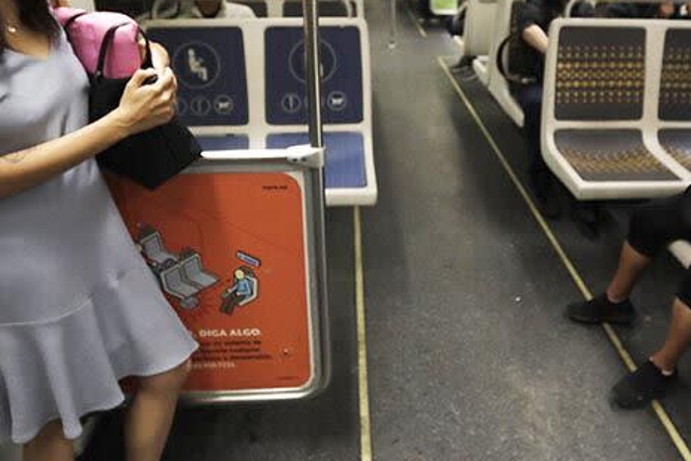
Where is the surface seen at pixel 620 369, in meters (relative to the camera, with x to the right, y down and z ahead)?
(1.11, 0.56, 2.63)

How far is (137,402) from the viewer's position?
186 centimetres

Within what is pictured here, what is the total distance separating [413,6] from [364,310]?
34.2ft

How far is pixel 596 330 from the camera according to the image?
2873 millimetres

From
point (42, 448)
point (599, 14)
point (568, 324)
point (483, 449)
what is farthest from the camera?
point (599, 14)

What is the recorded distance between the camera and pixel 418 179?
178 inches

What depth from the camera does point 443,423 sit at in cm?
241

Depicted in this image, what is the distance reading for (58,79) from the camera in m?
1.37

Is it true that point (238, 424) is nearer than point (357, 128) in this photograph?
Yes

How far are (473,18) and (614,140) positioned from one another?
132 inches

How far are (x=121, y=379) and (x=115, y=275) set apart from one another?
0.47m

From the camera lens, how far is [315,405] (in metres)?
2.53

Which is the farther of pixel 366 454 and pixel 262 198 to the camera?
pixel 366 454

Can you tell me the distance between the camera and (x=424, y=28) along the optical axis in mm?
10236

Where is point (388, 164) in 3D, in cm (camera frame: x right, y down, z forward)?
(32, -48, 478)

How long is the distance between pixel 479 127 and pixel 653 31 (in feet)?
7.75

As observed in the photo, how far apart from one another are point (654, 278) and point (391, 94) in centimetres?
382

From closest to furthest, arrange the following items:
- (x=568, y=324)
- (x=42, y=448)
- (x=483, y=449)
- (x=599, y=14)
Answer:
1. (x=42, y=448)
2. (x=483, y=449)
3. (x=568, y=324)
4. (x=599, y=14)

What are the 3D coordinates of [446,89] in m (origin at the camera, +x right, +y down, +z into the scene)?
(1.04, -1.44, 6.70)

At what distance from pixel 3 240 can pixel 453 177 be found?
3464mm

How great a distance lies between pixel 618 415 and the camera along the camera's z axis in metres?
2.40

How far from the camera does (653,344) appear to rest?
2.75 metres

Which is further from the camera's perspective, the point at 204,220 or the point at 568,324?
the point at 568,324
